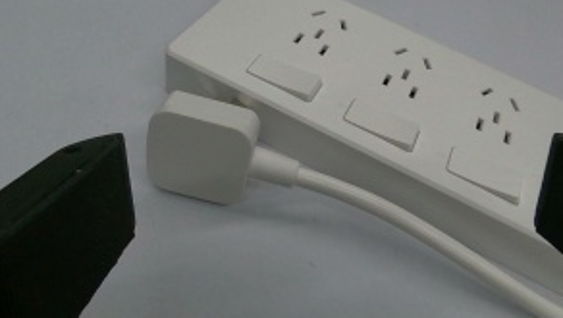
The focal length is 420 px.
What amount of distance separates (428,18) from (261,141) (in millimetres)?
152

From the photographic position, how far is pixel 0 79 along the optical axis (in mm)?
181

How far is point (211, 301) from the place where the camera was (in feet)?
0.465

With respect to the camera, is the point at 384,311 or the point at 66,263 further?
the point at 384,311

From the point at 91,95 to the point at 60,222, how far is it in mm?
128

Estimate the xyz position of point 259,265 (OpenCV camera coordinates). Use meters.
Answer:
(-0.008, 0.038, 0.151)

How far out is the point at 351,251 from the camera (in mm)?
159

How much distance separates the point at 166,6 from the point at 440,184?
0.167 meters

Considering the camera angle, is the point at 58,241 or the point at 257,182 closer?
the point at 58,241

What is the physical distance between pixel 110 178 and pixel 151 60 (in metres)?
0.131

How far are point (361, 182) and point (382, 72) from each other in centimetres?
5.2

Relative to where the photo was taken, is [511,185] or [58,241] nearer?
[58,241]

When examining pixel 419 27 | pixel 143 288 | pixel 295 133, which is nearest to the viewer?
pixel 143 288

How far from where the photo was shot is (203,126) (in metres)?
0.140

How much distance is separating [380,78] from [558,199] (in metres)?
0.108

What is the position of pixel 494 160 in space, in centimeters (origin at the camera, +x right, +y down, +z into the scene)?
(8.7, 0.1, 16.5)

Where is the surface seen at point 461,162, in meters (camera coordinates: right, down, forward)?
(0.071, 0.002, 0.160)

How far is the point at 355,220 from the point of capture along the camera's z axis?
0.549 feet

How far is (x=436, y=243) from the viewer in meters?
0.150

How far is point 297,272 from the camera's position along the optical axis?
152 mm

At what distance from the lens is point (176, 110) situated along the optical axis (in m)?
0.140

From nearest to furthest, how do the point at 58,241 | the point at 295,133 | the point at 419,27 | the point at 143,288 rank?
the point at 58,241, the point at 143,288, the point at 295,133, the point at 419,27

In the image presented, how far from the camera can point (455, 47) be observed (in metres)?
0.244
